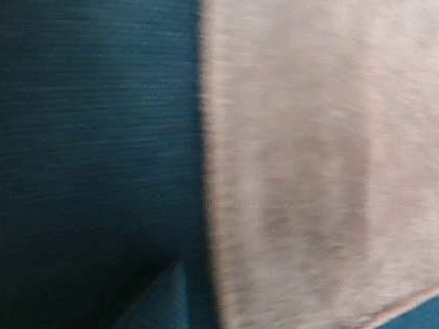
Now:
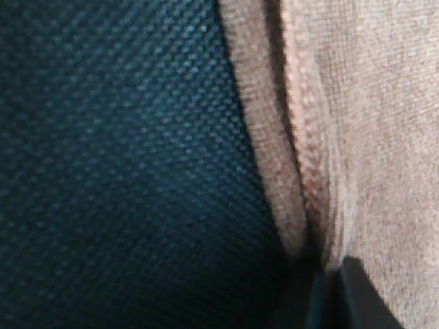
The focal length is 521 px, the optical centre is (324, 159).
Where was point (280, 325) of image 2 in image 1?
on the gripper
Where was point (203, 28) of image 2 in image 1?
moved
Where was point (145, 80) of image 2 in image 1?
moved
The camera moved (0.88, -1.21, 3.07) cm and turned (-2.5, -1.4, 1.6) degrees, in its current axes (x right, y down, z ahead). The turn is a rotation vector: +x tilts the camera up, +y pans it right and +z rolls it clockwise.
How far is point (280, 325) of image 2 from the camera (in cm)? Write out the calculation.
Same point in image 1: it moves with the camera, so can't triangulate
Depth by eye ≈ 8.7 cm
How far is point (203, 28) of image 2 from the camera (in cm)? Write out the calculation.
Same point in image 1: it moved, so can't triangulate
Depth by eye ≈ 9.5 cm
